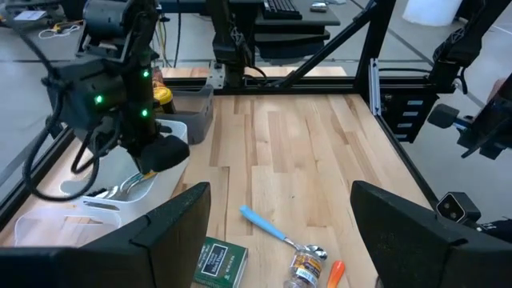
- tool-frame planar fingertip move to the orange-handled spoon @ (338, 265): Right by 10.4 centimeters / down by 23.1 centimeters.
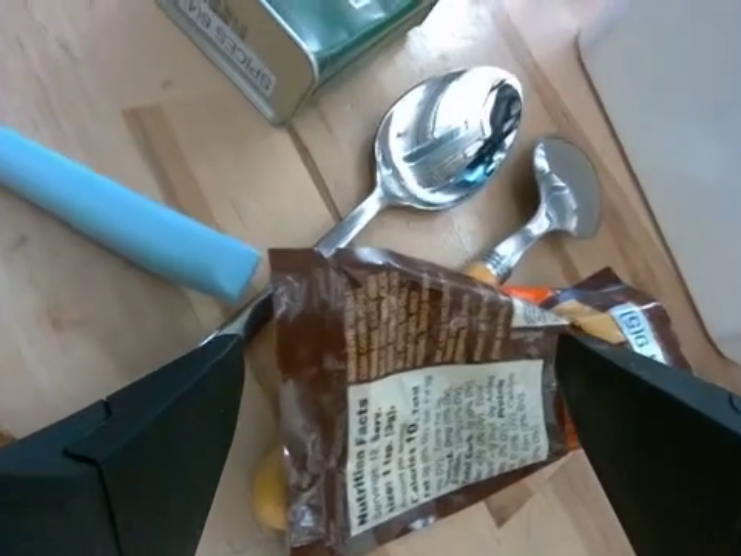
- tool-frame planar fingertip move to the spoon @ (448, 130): Right by 1.7 centimeters / up by 4.2 centimeters.
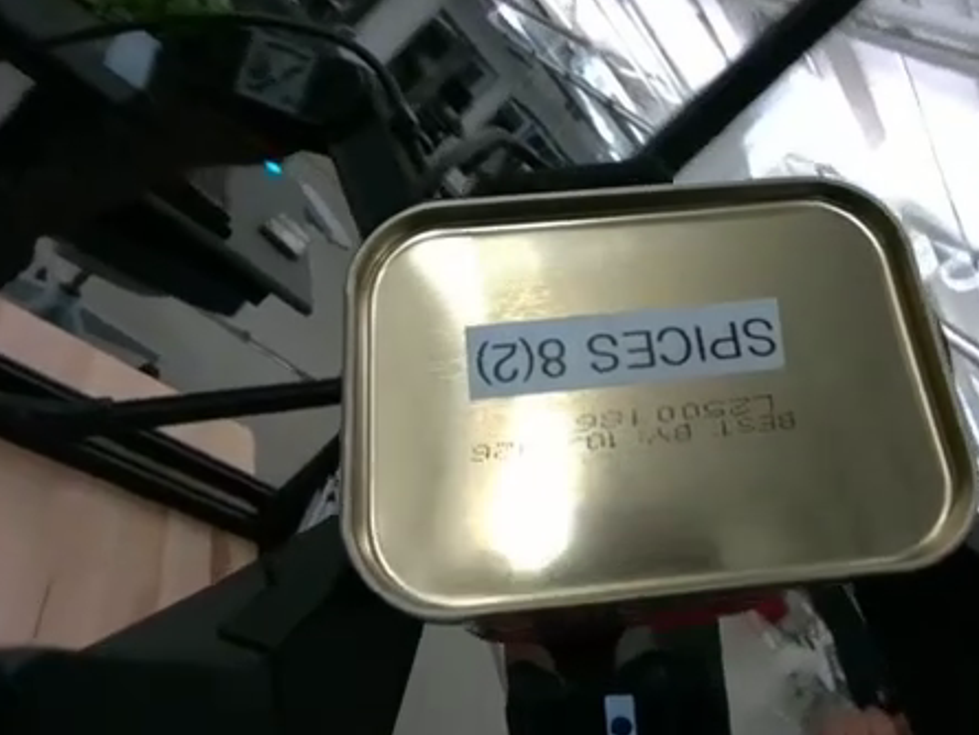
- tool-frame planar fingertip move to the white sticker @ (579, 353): Left by 0.9 centimeters / up by 3.2 centimeters.
